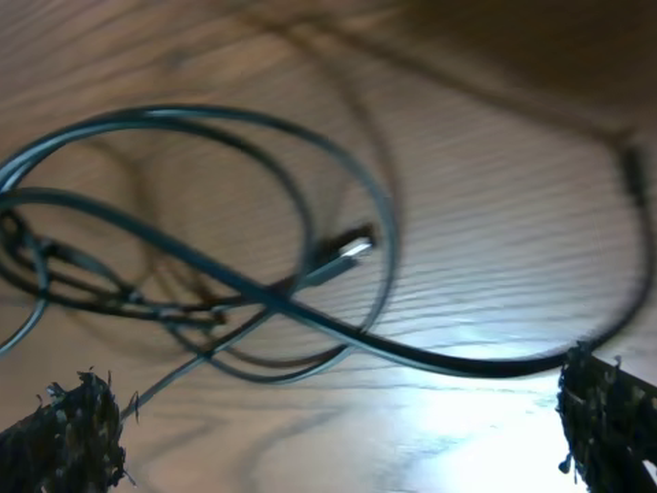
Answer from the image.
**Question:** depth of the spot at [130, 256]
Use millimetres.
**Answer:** 272 mm.

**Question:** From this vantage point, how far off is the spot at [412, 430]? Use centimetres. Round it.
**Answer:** 23 cm.

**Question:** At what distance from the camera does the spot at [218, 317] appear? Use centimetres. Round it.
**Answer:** 26 cm.

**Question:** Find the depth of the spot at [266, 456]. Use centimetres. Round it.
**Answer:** 27 cm.

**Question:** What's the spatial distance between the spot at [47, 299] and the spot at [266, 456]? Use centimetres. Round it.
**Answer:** 19 cm.

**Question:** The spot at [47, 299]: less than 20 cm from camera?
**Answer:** No.

